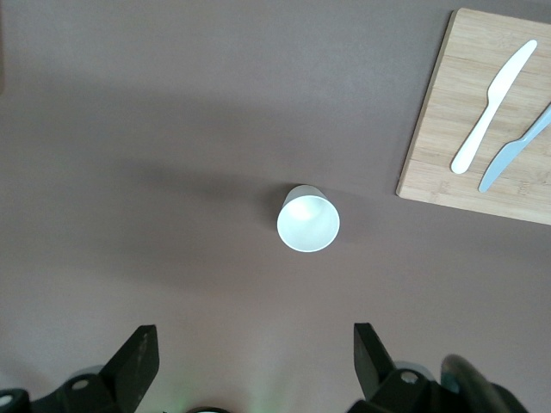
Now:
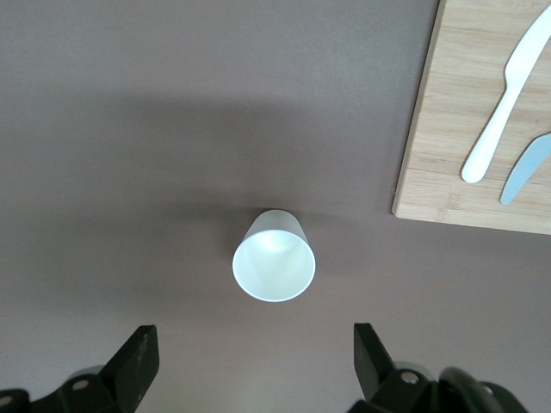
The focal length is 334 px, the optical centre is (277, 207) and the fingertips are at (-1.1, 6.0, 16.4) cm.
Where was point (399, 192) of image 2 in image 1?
[403, 177]
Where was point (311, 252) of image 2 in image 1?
[337, 214]
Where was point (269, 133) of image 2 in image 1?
[307, 125]
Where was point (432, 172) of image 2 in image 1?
[429, 163]
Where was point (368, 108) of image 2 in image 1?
[384, 111]
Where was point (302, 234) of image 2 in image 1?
[330, 202]
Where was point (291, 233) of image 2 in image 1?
[324, 199]
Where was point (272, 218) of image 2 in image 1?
[306, 189]
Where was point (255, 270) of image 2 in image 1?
[289, 228]
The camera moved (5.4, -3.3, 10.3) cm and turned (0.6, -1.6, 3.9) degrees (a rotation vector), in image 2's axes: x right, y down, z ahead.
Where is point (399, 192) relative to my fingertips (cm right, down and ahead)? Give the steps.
In image 1: (403, 177)
Lens distortion: small
With the camera's turn undone = (403, 177) rotated by (-0.6, 1.6, -3.9) degrees = (411, 171)
Parallax in y = 171 - 192 = -21 px
Pixels from centre = 171 - 207 = -36 px
Depth = (focal length · move down - pixels from centre · move ahead) / parallax = (334 · (-3.3) - (-36) · 10.3) / (-21) = (-1102.2 - (-370.8)) / (-21) = -731.4 / (-21) = 34.8 cm
Right of the camera = (x - centre x) · depth / focal length = (399 - 277) · 34.8 / 334 = 12.7 cm
Down from the camera = (y - centre y) · depth / focal length = (192 - 207) · 34.8 / 334 = -1.6 cm
From the fingertips = (right, down, depth) - fingertips = (12.7, -1.6, 34.8) - (-1.1, 6.0, 16.4) = (13.8, -7.6, 18.4) cm
Would closing now pinch that exact spot? no
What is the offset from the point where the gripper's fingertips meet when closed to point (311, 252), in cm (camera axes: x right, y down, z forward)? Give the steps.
In image 1: (337, 214)
Lens distortion: small
With the camera's turn undone = (337, 214) rotated by (-0.6, 1.6, -3.9) degrees = (347, 213)
Parallax in y = 213 - 252 = -39 px
Pixels from centre = 213 - 207 = 6 px
Depth = (focal length · move down - pixels from centre · move ahead) / parallax = (334 · (-3.3) - 6 · 10.3) / (-39) = (-1102.2 - 61.8) / (-39) = -1164 / (-39) = 29.8 cm
Right of the camera = (x - centre x) · depth / focal length = (311 - 277) · 29.8 / 334 = 3.0 cm
Down from the camera = (y - centre y) · depth / focal length = (252 - 207) · 29.8 / 334 = 4.0 cm
From the fingertips = (right, down, depth) - fingertips = (3.0, 4.0, 29.8) - (-1.1, 6.0, 16.4) = (4.1, -2.0, 13.4) cm
Would closing now pinch that exact spot? no
